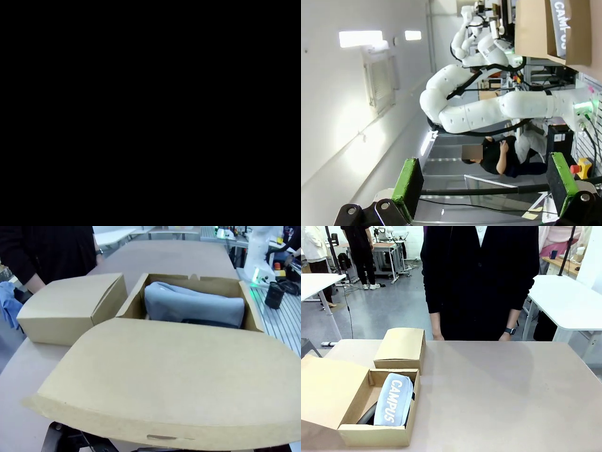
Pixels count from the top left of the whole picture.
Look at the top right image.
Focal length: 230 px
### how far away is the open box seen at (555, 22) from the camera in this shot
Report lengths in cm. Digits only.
62.9

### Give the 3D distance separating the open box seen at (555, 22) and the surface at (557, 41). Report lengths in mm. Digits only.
61

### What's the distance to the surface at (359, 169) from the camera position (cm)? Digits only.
238.0

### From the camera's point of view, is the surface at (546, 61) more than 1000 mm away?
Yes.

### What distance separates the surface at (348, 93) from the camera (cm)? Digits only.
225.7

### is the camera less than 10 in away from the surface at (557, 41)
No.

